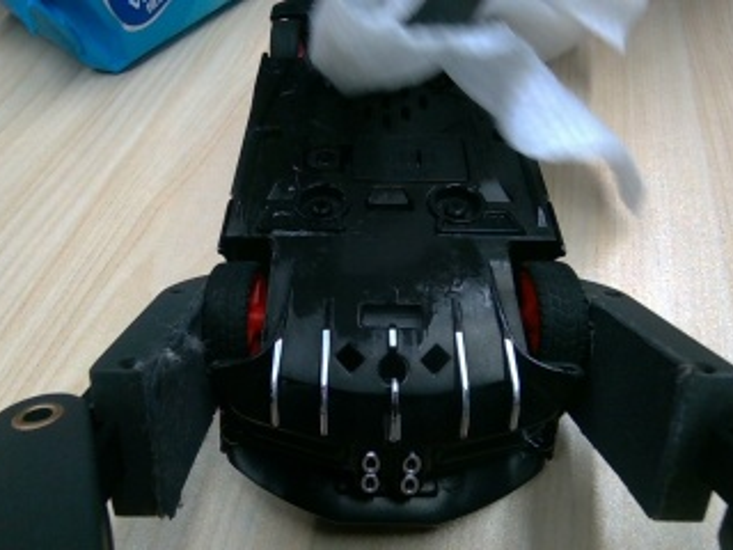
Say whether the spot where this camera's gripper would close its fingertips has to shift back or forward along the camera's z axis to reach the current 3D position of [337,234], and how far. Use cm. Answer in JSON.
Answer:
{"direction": "back", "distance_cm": 2.7}

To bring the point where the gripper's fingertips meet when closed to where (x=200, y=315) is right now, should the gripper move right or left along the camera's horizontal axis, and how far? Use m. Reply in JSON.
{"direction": "left", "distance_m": 0.031}

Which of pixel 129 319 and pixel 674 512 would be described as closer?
pixel 674 512

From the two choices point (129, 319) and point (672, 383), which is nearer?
point (672, 383)

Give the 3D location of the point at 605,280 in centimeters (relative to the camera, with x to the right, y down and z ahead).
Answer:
(6.0, 0.1, 12.7)

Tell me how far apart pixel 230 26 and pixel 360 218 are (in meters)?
0.171

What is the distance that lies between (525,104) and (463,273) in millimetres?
44

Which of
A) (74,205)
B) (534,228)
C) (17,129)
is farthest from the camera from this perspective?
(17,129)

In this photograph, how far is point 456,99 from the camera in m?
0.108

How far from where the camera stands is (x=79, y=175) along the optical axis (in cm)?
16.9

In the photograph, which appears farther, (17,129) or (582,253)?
(17,129)

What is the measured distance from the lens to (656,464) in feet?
0.224

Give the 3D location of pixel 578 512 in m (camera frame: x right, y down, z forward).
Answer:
(0.041, 0.046, 0.099)

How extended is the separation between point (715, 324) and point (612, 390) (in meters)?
0.060

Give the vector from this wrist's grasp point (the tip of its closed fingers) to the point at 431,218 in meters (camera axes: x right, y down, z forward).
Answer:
(0.007, -0.017, -0.025)

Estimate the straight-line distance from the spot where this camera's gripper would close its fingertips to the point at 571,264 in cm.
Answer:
5.2

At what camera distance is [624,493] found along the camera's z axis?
0.327 ft

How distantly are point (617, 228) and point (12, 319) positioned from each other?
0.170 meters

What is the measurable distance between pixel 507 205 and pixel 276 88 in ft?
0.189

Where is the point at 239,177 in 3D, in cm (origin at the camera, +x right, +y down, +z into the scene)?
(-2.5, -1.9, 9.5)

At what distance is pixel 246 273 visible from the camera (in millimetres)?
82

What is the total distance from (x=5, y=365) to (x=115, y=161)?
0.078 metres

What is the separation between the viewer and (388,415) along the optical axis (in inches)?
2.83

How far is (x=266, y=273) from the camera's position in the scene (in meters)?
0.088

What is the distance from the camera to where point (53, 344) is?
131mm

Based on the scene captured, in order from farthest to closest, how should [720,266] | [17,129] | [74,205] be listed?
[17,129] > [74,205] > [720,266]

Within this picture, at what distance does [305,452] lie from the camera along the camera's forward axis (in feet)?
0.259
